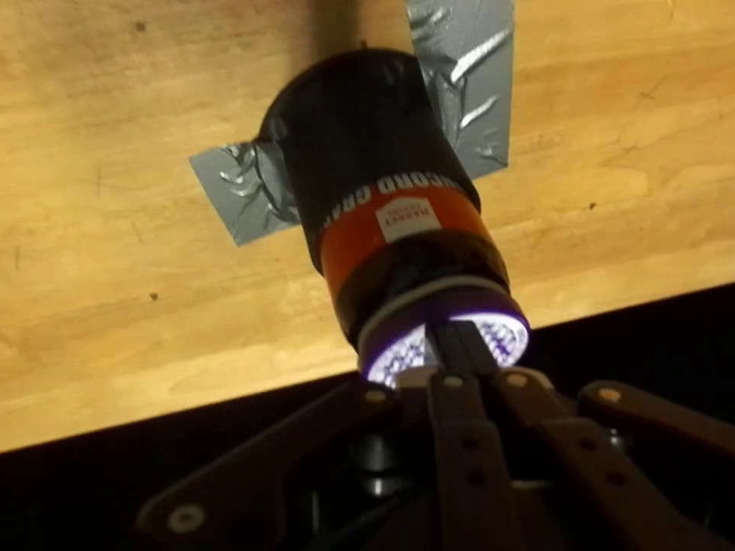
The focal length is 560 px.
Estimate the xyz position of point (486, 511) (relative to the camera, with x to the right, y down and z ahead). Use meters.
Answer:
(0.017, 0.033, 0.080)

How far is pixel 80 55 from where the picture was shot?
22.0 centimetres

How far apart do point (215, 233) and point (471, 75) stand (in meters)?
0.161

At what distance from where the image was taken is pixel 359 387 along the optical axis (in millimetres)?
120

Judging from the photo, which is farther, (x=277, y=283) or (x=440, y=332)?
(x=277, y=283)

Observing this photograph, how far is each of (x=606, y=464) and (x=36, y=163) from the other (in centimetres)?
26.2

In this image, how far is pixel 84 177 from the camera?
26.5 centimetres

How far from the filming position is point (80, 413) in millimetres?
428

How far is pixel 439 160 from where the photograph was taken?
234 millimetres

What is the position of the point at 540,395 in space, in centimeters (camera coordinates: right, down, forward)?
(3.7, 2.6, 12.3)

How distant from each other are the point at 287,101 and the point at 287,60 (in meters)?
0.018

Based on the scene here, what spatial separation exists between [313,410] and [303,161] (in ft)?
0.500

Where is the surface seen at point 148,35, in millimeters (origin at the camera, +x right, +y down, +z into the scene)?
(-87, -96, 222)

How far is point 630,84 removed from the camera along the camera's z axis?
12.27 inches

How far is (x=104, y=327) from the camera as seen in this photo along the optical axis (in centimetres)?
35.6

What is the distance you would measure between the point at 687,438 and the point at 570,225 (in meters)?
0.313

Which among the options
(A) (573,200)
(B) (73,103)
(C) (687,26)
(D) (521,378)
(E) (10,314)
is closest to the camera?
(D) (521,378)

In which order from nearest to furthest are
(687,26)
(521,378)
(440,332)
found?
(521,378) < (440,332) < (687,26)

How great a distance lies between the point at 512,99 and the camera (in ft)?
0.977

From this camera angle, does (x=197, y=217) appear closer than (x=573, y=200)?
Yes

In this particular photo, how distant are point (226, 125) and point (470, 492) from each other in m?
0.222

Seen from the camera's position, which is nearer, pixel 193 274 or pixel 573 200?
pixel 193 274

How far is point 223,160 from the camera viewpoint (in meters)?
0.278
